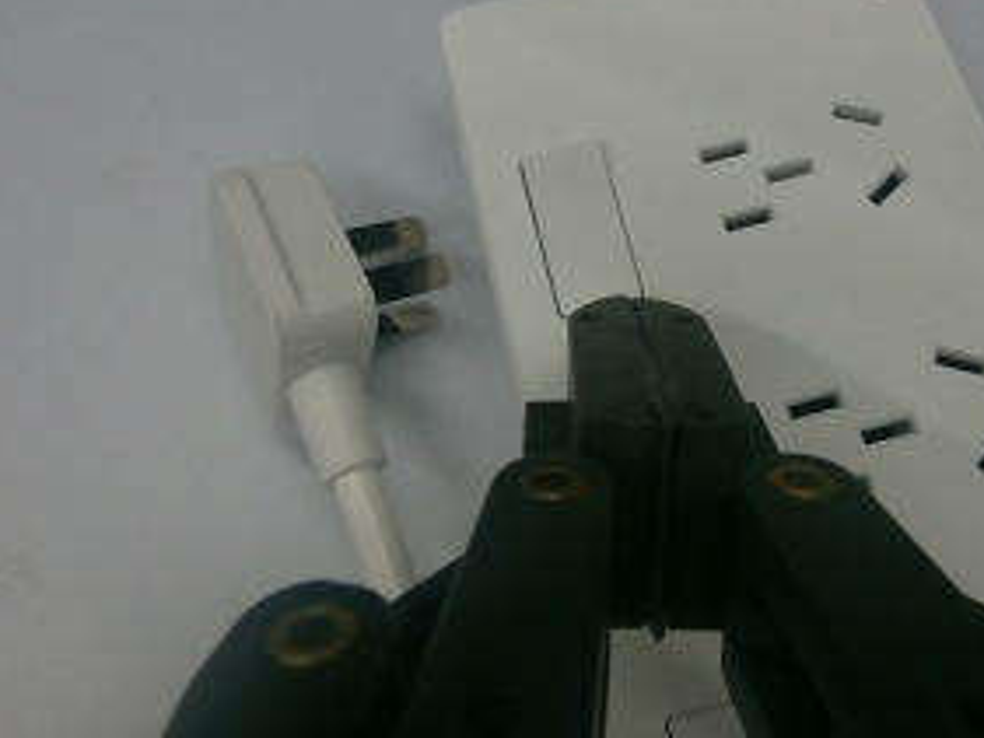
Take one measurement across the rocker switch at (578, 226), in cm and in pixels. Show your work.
Real size ≈ 1.3 cm
Endpoints: (541, 237), (621, 214)
Apparent size = √((621 - 541)² + (237 - 214)²) = 83 px
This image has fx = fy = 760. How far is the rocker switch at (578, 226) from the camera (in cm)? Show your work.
Distance = focal length · real size / apparent size = 760 · 1.3 / 83 = 11.9 cm
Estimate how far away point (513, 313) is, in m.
0.12
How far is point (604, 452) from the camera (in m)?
0.08
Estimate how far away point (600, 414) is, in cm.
7.6
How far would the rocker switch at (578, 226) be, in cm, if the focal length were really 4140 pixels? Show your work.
Distance = focal length · real size / apparent size = 4140 · 1.3 / 83 = 64.8 cm
